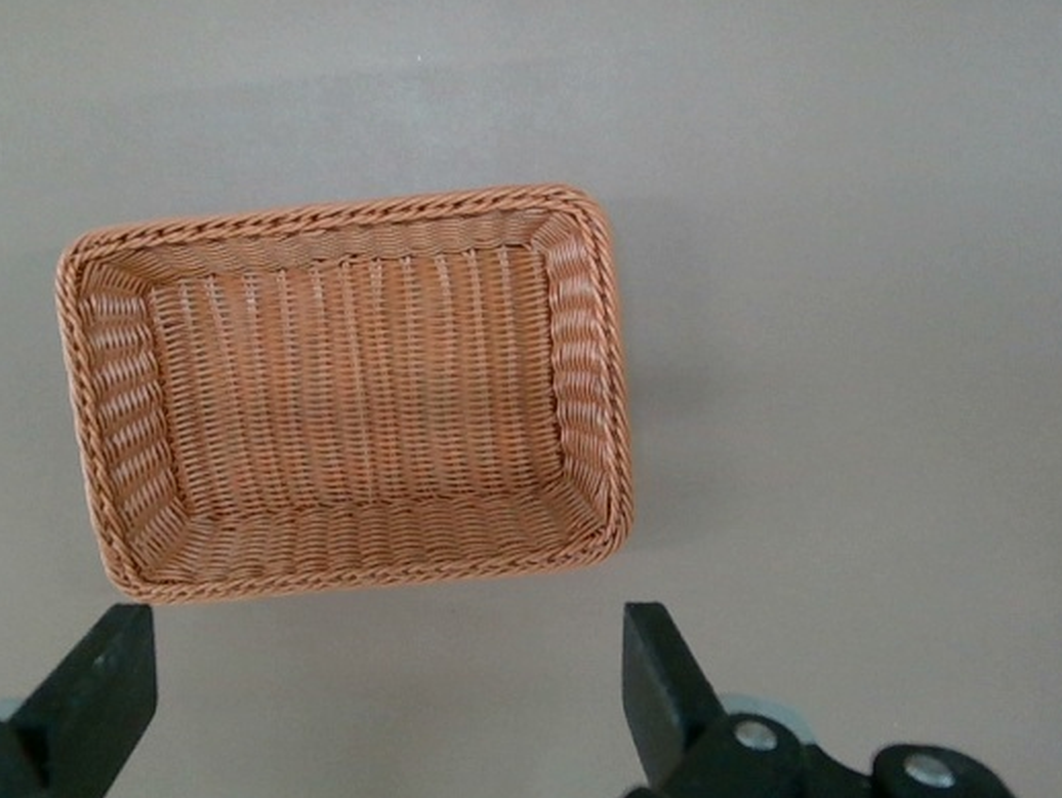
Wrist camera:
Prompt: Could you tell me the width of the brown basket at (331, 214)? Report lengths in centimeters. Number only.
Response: 24.0

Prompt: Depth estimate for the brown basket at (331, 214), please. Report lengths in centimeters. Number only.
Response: 48.3

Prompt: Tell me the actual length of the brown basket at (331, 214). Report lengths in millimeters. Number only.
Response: 343

